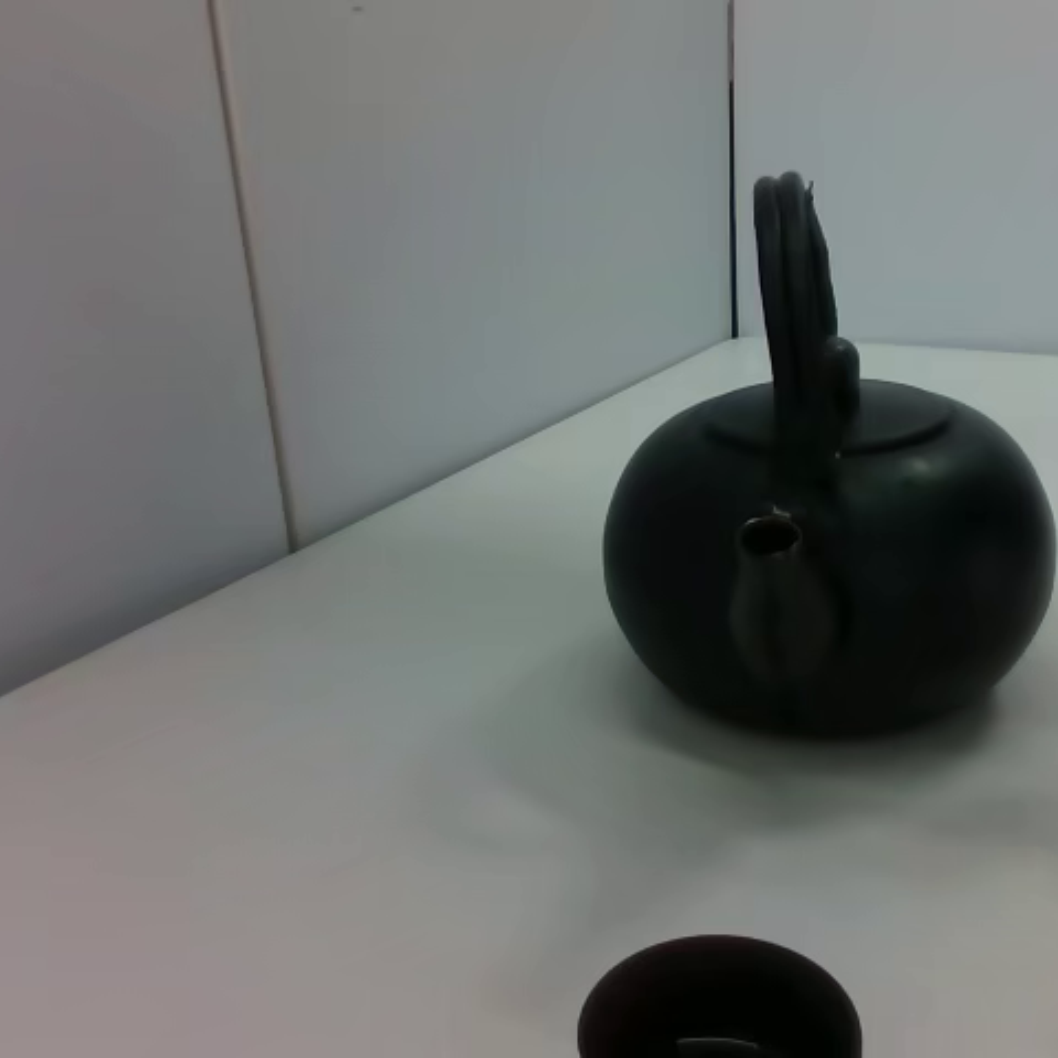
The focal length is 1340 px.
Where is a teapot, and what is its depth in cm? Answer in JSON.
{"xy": [836, 563], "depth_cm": 34.0}
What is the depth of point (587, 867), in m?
0.338
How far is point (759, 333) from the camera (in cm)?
84.9
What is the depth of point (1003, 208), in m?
0.743
